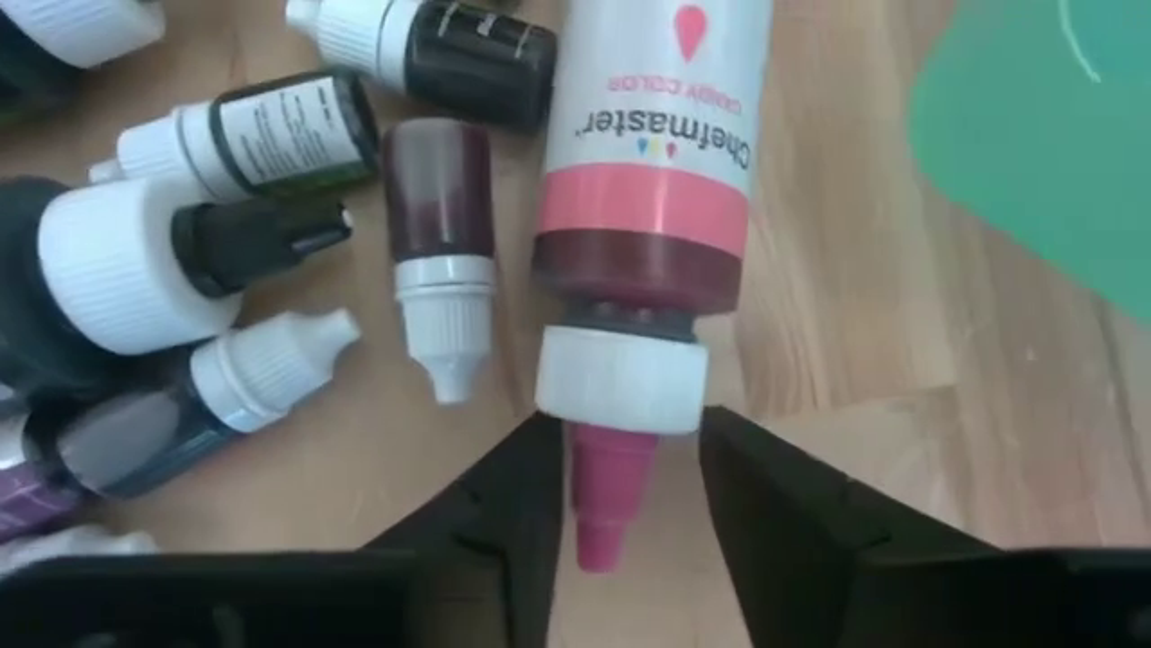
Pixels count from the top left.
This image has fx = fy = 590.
If the robot picked up the pink bottle, it would carry it to the white cap at [265, 366] by moving it to the left in the frame.
The vertical direction in the picture that takes the pink bottle to the white cap at [265, 366] is down.
